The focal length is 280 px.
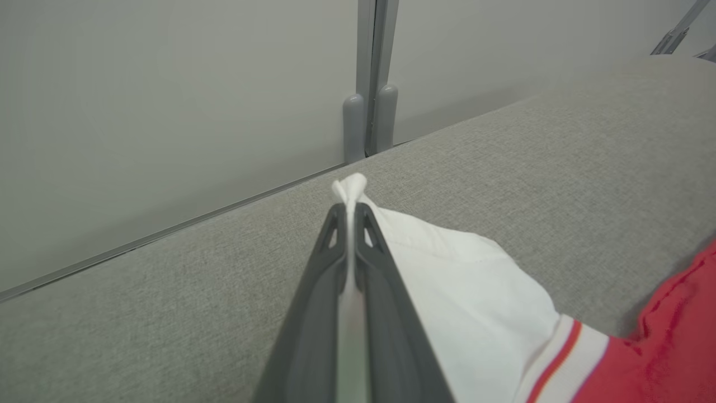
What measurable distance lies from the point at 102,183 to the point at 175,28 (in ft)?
0.831

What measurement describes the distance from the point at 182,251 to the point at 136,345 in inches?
2.20

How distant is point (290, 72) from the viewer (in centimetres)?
37.7

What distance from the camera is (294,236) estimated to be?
17.5 cm

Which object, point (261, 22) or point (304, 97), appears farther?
point (304, 97)

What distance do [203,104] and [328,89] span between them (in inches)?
6.90

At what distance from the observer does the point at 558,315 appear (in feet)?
0.450

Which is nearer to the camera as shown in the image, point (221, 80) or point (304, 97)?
point (221, 80)

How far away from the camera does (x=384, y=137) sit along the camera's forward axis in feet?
1.736

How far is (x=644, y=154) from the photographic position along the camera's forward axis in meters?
0.222

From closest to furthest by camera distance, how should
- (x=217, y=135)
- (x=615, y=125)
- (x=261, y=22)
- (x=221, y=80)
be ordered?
(x=615, y=125) < (x=261, y=22) < (x=221, y=80) < (x=217, y=135)

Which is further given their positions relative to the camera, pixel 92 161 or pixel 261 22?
pixel 92 161

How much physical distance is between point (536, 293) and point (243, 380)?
0.496 ft

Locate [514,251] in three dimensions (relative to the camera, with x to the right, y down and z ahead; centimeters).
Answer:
(9.3, 3.4, 16.3)

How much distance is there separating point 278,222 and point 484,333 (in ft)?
0.443

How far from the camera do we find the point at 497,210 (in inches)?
7.24

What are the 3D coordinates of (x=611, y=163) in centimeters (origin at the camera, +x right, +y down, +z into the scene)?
(20.2, -2.4, 21.4)

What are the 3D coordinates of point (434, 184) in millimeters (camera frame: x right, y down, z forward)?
(55, -7, 204)

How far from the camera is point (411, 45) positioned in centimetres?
42.6

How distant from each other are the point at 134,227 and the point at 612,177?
0.615 metres

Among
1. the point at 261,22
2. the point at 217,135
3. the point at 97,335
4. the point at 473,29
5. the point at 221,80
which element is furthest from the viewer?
the point at 473,29

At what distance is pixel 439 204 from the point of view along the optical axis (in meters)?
0.190

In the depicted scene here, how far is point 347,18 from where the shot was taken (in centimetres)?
35.5
